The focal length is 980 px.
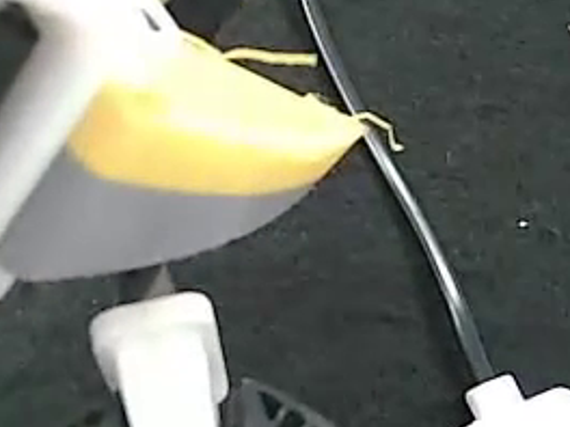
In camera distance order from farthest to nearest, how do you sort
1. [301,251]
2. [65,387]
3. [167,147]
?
[301,251] → [65,387] → [167,147]

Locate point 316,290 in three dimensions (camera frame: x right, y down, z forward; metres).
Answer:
(0.007, 0.018, 0.230)

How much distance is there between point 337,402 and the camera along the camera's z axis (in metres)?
0.219

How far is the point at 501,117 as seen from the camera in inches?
10.31

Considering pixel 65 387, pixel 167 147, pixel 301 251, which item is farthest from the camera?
pixel 301 251

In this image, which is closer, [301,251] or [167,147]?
[167,147]

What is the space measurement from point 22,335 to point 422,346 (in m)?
0.091

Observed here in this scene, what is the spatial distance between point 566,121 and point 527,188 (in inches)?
0.98

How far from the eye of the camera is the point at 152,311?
4.66 inches

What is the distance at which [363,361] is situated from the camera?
224 mm

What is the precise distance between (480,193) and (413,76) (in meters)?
0.037

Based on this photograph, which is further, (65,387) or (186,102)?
(65,387)

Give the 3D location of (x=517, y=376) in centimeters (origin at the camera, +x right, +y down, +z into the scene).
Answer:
(5.4, 3.8, 22.9)

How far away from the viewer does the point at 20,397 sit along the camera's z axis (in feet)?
0.680

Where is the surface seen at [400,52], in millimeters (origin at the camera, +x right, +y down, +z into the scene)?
(31, -43, 265)

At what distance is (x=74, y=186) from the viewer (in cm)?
9.7

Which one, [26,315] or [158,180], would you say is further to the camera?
[26,315]

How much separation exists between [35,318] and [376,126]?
0.099 metres

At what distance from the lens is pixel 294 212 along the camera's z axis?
9.40 inches

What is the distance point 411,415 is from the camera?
0.722 ft

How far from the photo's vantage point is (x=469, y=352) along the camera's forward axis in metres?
0.228

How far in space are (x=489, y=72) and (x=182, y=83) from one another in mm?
177
